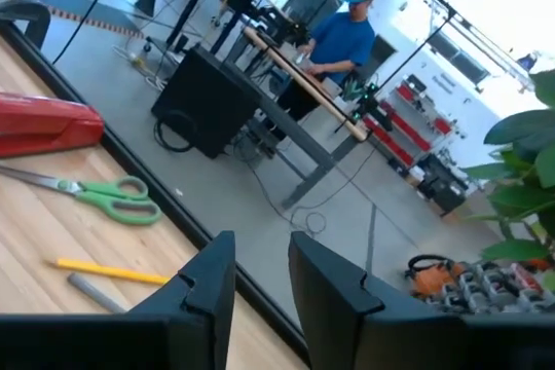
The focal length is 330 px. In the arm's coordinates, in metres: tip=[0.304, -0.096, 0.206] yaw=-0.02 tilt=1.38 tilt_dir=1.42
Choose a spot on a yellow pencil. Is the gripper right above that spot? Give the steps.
Yellow pencil: pixel (82, 266)
Spot straight below the gripper: below the picture
Error right in the picture ≈ -0.035 m
Error up in the picture ≈ 0.138 m
Picture right, in the arm's axes = (cos(yaw), sin(yaw)) = (cos(-0.02), sin(-0.02)) = (1.000, -0.020)
Picture up, in the arm's axes = (-sin(yaw), cos(yaw)) = (0.020, 1.000)
Move = error right × picture right + error up × picture up = -0.035 × (1.000, -0.020) + 0.138 × (0.020, 1.000) = (-0.032, 0.139) m
New position = tip + move = (0.304, -0.096) + (-0.032, 0.139) = (0.272, 0.043) m
Length of the move = √((-0.032)² + 0.139²) = 0.143 m
Lined up (within 0.02 m)? 0.143 ≥ 0.02, so no
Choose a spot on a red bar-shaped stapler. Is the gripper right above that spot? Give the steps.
Red bar-shaped stapler: pixel (4, 124)
Spot straight below the gripper: below the picture
Error right in the picture ≈ -0.162 m
Error up in the picture ≈ 0.219 m
Picture right, in the arm's axes = (cos(yaw), sin(yaw)) = (cos(-0.02), sin(-0.02)) = (1.000, -0.020)
Picture up, in the arm's axes = (-sin(yaw), cos(yaw)) = (0.020, 1.000)
Move = error right × picture right + error up × picture up = -0.162 × (1.000, -0.020) + 0.219 × (0.020, 1.000) = (-0.158, 0.222) m
New position = tip + move = (0.304, -0.096) + (-0.158, 0.222) = (0.146, 0.126) m
Length of the move = √((-0.158)² + 0.222²) = 0.272 m
Lined up (within 0.02 m)? 0.272 ≥ 0.02, so no
